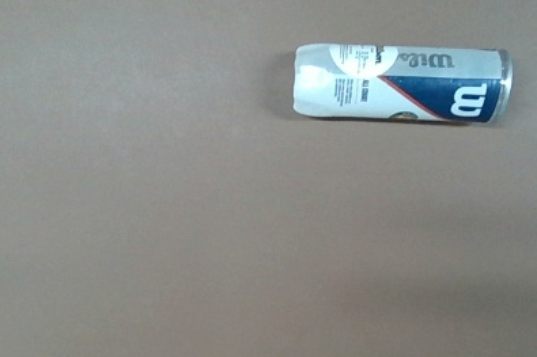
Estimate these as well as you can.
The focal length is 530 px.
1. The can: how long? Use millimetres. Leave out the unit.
215
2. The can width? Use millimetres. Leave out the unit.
74
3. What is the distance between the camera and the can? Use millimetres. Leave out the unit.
533
